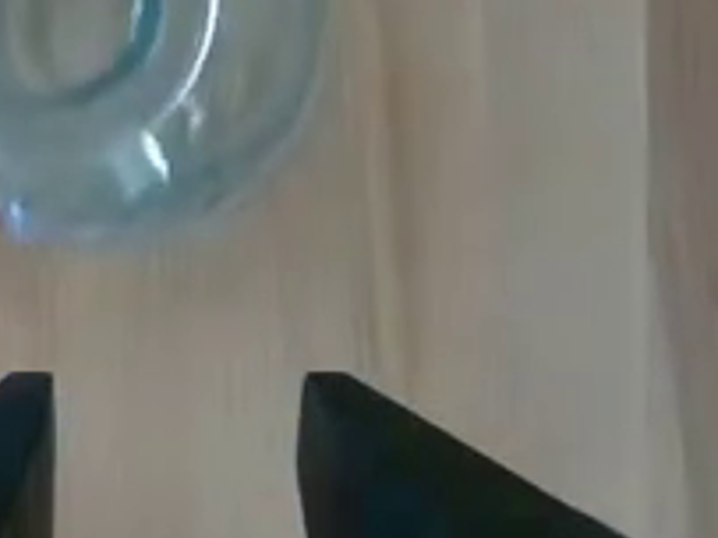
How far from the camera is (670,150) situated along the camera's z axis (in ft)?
1.156

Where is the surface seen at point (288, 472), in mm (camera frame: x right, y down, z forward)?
(-14, 37, 215)

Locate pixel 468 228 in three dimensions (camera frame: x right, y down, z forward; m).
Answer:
(0.030, -0.012, 0.355)

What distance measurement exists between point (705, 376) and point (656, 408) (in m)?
0.016

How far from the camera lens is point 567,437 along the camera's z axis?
1.203 feet

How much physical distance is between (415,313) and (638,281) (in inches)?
2.49

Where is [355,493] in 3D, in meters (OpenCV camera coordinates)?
(-0.001, 0.017, 0.093)

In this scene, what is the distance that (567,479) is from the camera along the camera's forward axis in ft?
1.210

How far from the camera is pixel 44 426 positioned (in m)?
0.092

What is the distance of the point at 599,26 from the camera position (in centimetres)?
34.6

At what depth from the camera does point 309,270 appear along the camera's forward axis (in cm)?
20.9

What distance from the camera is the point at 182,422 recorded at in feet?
0.699

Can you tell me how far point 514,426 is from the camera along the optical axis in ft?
1.201

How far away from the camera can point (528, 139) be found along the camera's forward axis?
1.152 ft
